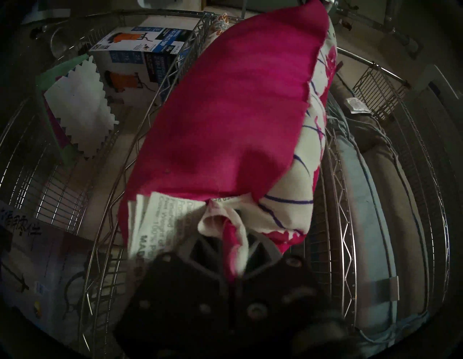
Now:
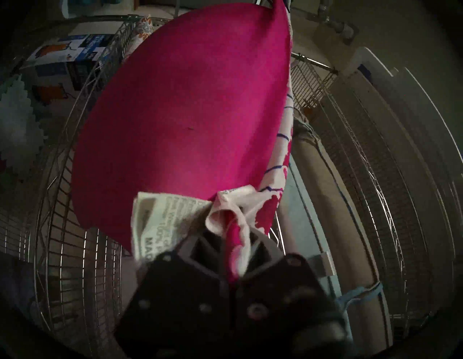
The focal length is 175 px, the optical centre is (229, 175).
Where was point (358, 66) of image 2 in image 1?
[428, 83]
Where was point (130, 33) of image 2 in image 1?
[206, 30]
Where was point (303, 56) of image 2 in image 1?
[378, 65]
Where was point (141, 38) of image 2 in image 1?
[217, 35]
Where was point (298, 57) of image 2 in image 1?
[371, 66]
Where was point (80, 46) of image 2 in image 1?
[157, 38]
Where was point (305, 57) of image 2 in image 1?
[379, 66]
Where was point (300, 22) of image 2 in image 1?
[366, 30]
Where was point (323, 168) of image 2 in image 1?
[400, 187]
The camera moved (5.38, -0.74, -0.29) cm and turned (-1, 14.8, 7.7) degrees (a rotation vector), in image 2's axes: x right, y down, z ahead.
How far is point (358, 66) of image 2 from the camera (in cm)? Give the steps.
Match in image 1: (428, 83)
Lens distortion: too large to triangulate
Depth ≈ 76.4 cm
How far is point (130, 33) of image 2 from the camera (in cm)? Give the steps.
Match in image 1: (206, 30)
Lens distortion: too large to triangulate
Depth ≈ 49.9 cm
